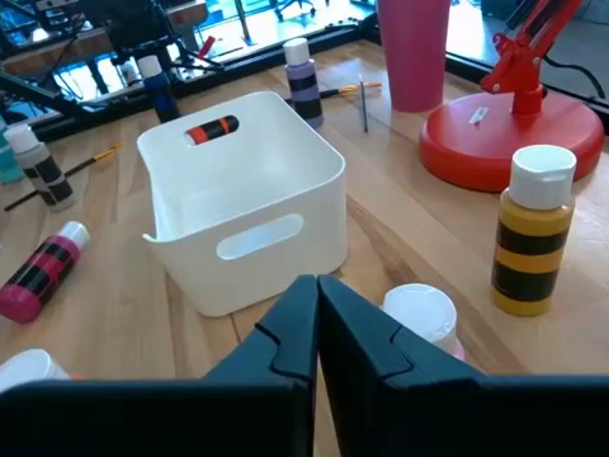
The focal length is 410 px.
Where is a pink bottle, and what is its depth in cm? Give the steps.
Pixel: (411, 18)
Edges: (386, 56), (444, 56)
Span in pixels = 444 − 386 = 58 px
Real span ≈ 6.3 cm
Depth = focal length × real span ÷ span in pixels = 410 × 6.3 ÷ 58 = 44.5 cm
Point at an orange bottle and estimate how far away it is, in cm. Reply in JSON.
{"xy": [536, 197], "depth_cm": 19.6}
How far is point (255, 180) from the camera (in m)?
0.43
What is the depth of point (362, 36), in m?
0.75
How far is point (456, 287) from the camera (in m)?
0.27
